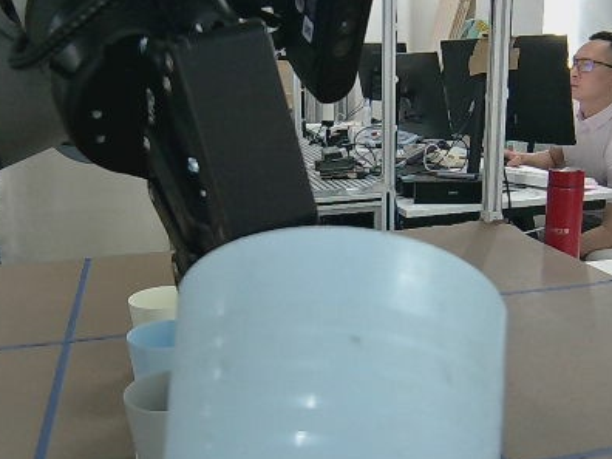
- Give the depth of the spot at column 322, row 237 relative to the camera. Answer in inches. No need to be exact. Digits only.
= 6
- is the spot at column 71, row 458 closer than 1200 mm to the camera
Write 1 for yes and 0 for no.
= 1
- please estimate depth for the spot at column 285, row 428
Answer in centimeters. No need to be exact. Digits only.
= 14
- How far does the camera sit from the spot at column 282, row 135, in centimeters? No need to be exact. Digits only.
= 20
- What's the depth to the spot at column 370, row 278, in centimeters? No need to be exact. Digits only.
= 15
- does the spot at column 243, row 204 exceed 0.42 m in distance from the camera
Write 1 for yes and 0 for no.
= 0
